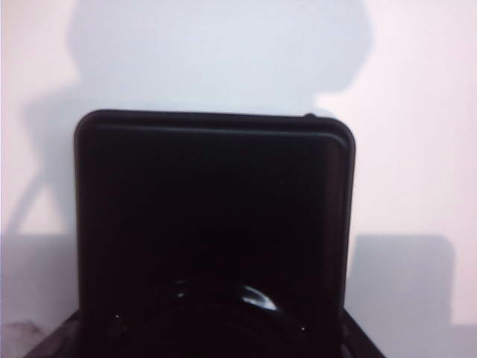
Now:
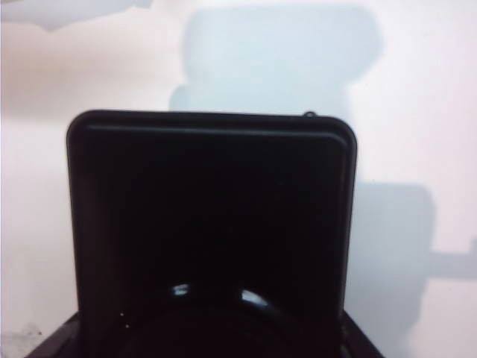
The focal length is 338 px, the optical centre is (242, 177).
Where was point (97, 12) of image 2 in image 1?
out of view
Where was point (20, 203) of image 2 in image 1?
out of view
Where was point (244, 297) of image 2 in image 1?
moved
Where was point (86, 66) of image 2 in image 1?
out of view
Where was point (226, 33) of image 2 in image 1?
out of view
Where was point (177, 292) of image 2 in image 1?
moved
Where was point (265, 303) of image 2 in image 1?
moved
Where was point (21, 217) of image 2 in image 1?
out of view
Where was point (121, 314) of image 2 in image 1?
moved
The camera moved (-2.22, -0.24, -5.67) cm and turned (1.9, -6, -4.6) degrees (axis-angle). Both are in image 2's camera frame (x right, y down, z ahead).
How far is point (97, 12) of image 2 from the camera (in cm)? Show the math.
Same point in image 1: out of view, so can't triangulate
Estimated depth ≈ 15.6 cm
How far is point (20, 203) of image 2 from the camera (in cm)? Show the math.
Same point in image 1: out of view, so can't triangulate
Estimated depth ≈ 17.2 cm
